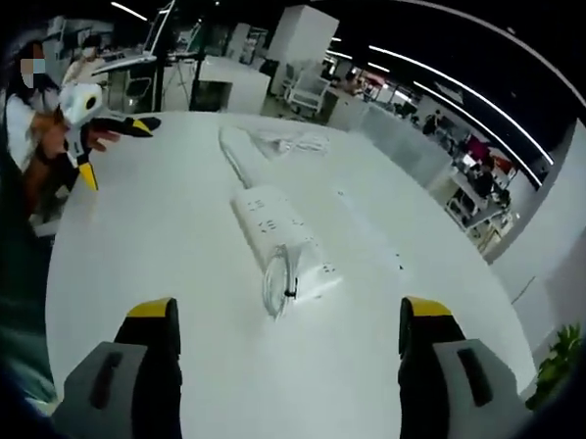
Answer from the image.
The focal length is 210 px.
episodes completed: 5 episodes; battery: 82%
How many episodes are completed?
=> 5 episodes have been completed.
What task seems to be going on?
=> Handling power strips or cords
How far is the spot at (152, 233) from me, looking through this camera in cm?
=> Looks like 24.9 centimeters.
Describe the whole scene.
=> A wide-angle view shows a large white table in an office, with white items and bundled cables lying on it. Two gripper fingers with yellow tips are at the bottom, and a person at the left is near another device with yellow-tipped fingers. Behind the table are more work areas, people and long ceiling lights.
What's the camera depth reading for the spot at pixel (138, 125) in cm?
=> It's roughly 28.5 centimeters from the lens.
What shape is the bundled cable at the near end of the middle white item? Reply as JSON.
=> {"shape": "loop"}
